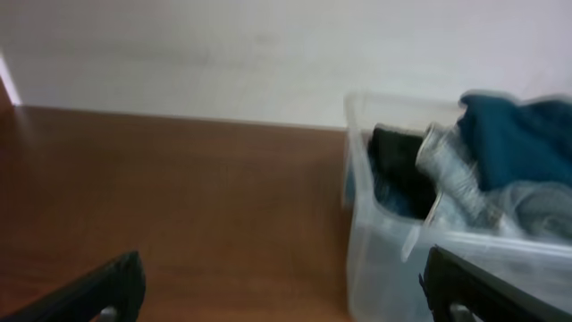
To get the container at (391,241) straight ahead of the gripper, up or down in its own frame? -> In the end effector's frame, pointing straight at the container at (391,241) requires the gripper to move down.
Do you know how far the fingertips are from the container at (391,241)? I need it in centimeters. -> The distance separating the container at (391,241) from the fingertips is 12.9 cm.
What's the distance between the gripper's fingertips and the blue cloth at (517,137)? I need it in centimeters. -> Measured at the fingertips, my distance to the blue cloth at (517,137) is 31.6 cm.
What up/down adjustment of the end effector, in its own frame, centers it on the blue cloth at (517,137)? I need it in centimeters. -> The up/down offset of the blue cloth at (517,137) from the tool axis, in the tool frame, is 3.5 cm down.
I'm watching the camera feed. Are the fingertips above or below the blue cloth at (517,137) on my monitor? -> In the picture, the fingertips are below the blue cloth at (517,137).
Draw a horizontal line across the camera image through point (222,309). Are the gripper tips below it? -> No.
